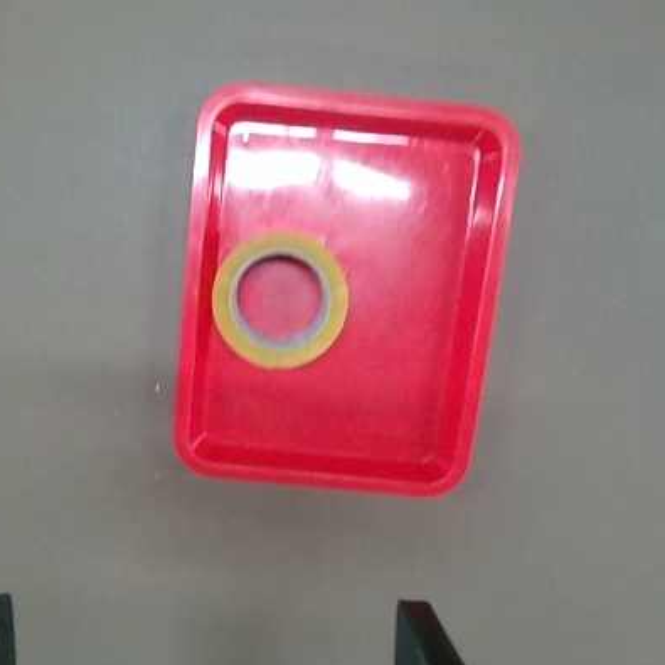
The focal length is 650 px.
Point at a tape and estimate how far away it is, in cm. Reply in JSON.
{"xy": [273, 354], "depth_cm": 53.8}
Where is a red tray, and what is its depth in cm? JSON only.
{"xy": [401, 186], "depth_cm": 55.9}
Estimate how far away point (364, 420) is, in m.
0.60
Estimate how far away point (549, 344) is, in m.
0.58
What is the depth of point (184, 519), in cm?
62.3
